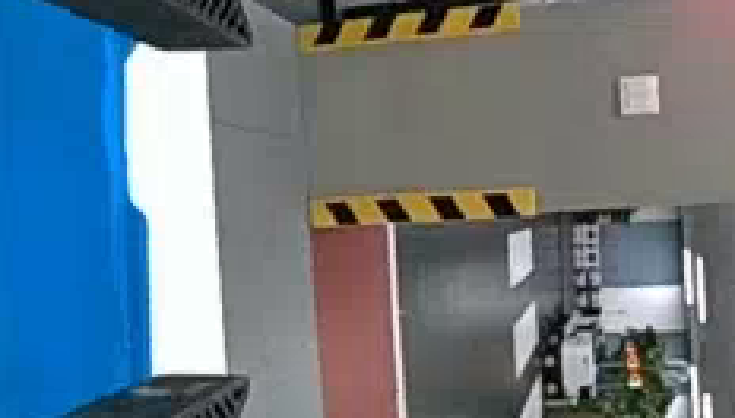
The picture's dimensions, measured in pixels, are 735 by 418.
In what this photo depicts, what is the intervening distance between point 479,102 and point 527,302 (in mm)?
5901

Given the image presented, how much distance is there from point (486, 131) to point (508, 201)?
9.75 inches

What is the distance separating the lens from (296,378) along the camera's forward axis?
2.357m

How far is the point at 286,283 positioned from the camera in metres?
2.336

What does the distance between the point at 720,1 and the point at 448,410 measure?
3.096 meters

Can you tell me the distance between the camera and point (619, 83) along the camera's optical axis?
2132 millimetres

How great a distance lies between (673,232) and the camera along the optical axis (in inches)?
511.88

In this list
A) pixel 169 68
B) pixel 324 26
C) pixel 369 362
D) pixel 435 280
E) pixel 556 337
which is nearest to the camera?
pixel 169 68

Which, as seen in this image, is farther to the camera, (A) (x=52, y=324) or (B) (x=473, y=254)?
(B) (x=473, y=254)

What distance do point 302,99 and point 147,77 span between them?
204.3 cm

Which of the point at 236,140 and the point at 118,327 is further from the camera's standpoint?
the point at 236,140

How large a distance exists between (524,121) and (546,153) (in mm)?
130

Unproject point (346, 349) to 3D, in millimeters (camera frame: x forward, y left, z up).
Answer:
(2961, 77, -599)

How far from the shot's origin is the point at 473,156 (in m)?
2.303

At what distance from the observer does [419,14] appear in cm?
237.8

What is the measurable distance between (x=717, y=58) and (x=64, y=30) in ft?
6.943

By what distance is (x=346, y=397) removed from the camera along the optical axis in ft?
9.601

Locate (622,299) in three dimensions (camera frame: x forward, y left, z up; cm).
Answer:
(1318.8, -512.2, -183.1)

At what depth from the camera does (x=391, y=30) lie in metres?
2.412

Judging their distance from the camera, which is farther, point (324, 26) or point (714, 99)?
point (324, 26)

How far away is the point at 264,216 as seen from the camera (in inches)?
87.96

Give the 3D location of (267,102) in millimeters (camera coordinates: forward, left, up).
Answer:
(2295, 310, 341)

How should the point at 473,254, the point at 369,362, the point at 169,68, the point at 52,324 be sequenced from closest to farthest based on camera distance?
the point at 52,324
the point at 169,68
the point at 369,362
the point at 473,254
